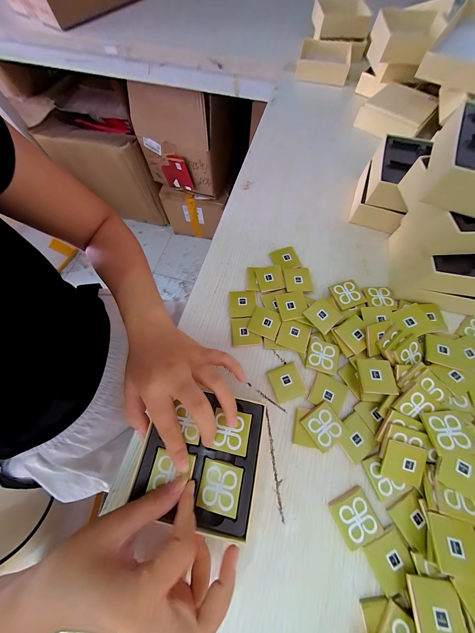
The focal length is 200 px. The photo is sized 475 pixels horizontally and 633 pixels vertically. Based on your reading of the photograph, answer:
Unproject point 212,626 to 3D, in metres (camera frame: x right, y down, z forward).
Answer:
(-0.016, 0.199, 0.130)

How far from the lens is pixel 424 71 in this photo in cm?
34.6

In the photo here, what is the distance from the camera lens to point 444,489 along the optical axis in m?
0.186

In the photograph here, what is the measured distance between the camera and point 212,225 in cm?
105.6

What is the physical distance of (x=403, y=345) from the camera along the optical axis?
0.226 metres

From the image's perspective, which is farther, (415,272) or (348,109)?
(348,109)

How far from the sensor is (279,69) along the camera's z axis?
46.4 cm

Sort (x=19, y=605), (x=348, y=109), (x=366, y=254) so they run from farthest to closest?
1. (x=348, y=109)
2. (x=366, y=254)
3. (x=19, y=605)

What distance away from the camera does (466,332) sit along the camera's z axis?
0.250m

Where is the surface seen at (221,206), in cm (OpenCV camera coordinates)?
(-7.4, -52.3, 96.2)

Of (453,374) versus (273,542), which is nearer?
(273,542)

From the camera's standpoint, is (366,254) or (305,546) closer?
(305,546)

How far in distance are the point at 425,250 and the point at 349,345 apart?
0.128 m

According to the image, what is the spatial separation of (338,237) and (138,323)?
302mm

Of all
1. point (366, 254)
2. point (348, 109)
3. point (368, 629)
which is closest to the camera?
point (368, 629)

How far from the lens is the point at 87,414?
12.05 inches

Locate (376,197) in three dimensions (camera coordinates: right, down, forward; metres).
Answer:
(0.188, -0.161, 0.274)

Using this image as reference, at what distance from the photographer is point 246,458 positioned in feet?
0.601

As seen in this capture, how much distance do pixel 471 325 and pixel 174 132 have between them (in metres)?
1.001

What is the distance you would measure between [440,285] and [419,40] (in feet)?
2.055

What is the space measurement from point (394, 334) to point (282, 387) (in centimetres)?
14.2

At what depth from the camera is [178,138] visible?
76.4 centimetres

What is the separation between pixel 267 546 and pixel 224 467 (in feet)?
0.267
